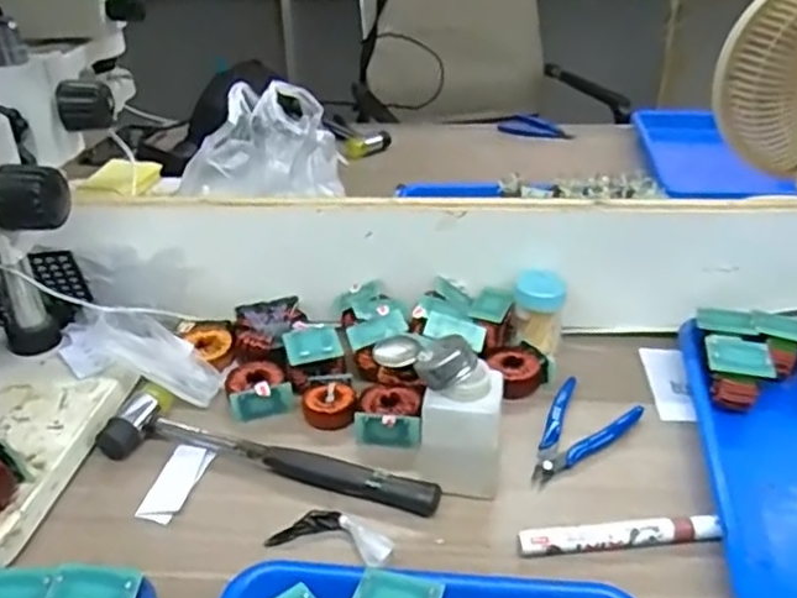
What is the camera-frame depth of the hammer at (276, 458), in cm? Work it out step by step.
Opposite edges: (104, 426), (441, 489)
Real span across the view ≈ 25.8 cm
Span in pixels = √((441 − 104)² + (489 − 426)²) = 343 px
Focal length ≈ 740 px
Distance = focal length × real span / span in pixels = 740 × 25.8 / 343 = 55.7 cm
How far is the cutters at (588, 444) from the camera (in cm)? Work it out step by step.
Opposite edges: (577, 378), (532, 481)
Real span across the view ≈ 8.7 cm
Span in pixels = √((577 − 532)² + (481 − 378)²) = 112 px
Distance = focal length × real span / span in pixels = 740 × 8.7 / 112 = 57.5 cm
